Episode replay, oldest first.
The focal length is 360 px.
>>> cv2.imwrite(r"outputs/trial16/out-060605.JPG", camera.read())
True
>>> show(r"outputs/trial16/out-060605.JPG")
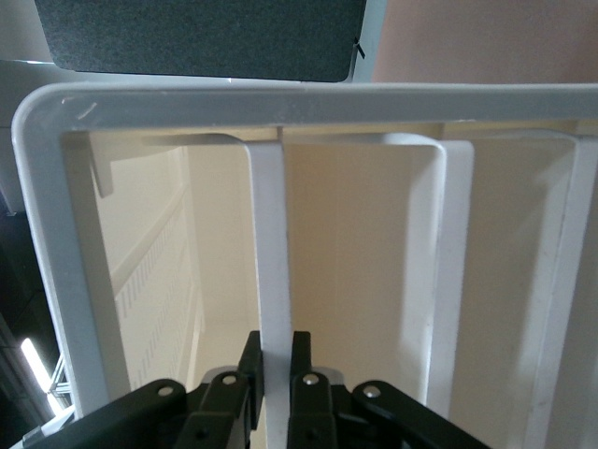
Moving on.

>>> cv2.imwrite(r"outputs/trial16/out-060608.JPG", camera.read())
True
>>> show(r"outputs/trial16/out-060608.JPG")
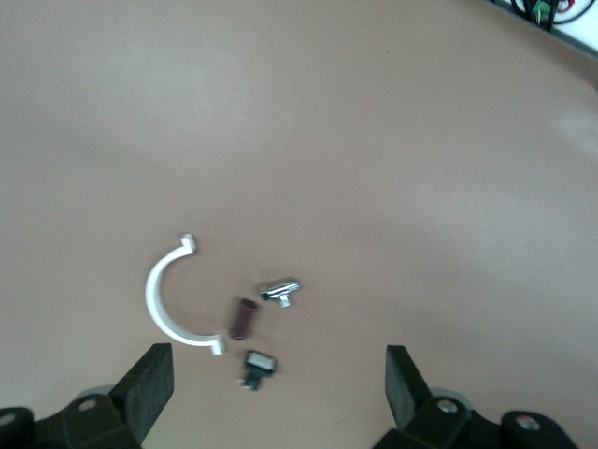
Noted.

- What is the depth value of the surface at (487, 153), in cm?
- ~54.3 cm.
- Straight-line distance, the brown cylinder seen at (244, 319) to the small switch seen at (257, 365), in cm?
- ~8.0 cm.
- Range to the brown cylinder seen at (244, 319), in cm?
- ~57.0 cm.
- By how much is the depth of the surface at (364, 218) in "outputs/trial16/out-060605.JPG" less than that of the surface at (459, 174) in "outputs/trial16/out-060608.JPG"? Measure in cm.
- 36.9 cm.
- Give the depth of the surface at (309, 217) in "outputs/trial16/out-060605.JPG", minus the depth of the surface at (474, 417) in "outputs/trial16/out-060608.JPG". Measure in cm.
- 7.3 cm.
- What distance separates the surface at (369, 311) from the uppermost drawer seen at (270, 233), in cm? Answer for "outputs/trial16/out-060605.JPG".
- ~9.0 cm.
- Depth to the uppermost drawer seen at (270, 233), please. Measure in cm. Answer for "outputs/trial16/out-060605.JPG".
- ~13.0 cm.
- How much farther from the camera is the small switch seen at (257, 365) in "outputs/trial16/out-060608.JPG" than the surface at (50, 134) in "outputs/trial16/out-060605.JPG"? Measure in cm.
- 47.5 cm.
